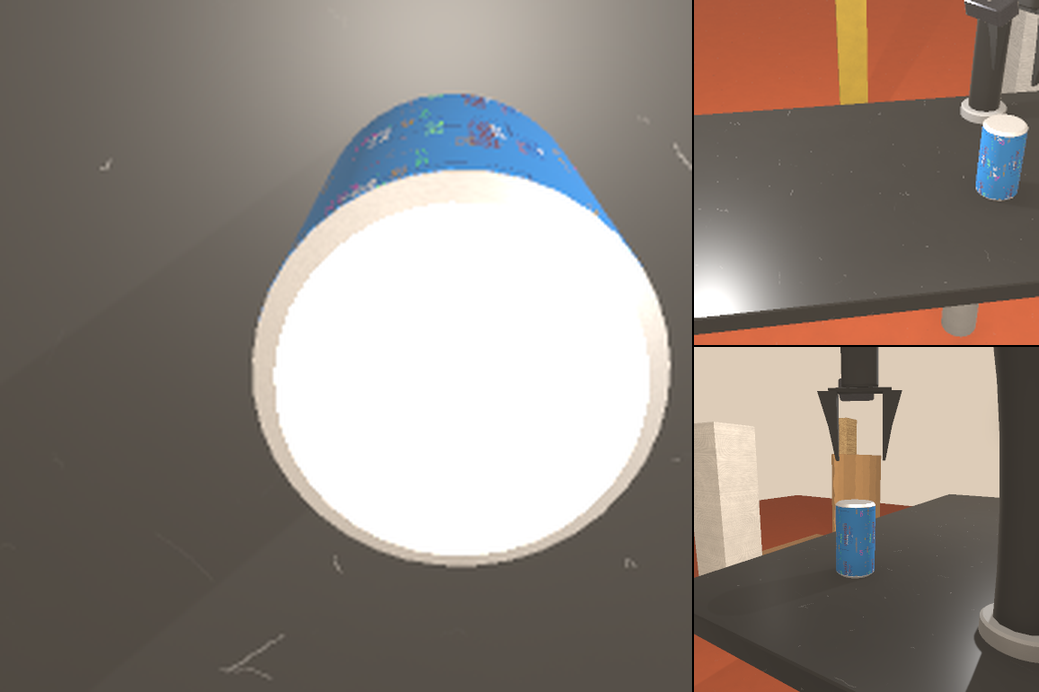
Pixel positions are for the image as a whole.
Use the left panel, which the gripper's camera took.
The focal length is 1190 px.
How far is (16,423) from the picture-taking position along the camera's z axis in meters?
0.324

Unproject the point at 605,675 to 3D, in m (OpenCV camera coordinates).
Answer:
(0.075, 0.095, 0.335)

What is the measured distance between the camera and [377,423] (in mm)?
186

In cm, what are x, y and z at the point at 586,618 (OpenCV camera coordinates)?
(6.8, 7.7, 33.0)

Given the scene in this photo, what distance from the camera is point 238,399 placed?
0.318m

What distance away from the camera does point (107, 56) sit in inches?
11.55

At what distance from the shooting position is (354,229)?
0.178 m

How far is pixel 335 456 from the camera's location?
0.618 ft

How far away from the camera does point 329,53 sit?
28.9cm

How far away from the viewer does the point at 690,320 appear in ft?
0.991

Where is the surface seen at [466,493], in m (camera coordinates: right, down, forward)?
(0.019, 0.024, 0.189)

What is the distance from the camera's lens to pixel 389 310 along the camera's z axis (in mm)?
180
